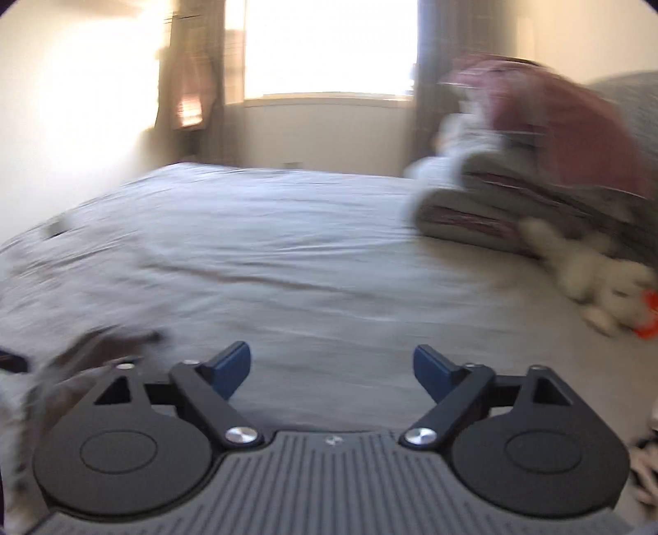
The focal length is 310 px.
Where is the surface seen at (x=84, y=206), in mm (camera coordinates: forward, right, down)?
(948, -1033, -279)

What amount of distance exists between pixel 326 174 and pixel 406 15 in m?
1.834

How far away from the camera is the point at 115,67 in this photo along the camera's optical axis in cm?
139.5

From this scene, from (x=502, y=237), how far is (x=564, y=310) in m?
0.280

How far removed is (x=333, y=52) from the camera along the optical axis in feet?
6.856

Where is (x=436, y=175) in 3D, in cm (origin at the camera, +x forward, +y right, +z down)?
(76.5, 28.6, -26.4)

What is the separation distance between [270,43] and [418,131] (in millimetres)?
1528

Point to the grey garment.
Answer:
[103,341]

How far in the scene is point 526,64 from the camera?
0.433m

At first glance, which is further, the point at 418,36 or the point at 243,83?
the point at 243,83

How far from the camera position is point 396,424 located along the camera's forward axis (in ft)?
0.844

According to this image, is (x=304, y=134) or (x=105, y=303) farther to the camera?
(x=304, y=134)

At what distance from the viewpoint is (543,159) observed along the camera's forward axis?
1.581 feet

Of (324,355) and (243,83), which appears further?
(243,83)

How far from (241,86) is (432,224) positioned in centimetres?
240.6

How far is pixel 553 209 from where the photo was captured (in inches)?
22.15

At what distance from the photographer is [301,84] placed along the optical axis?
2267 millimetres

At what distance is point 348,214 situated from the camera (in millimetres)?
824

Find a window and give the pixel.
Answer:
(329, 45)
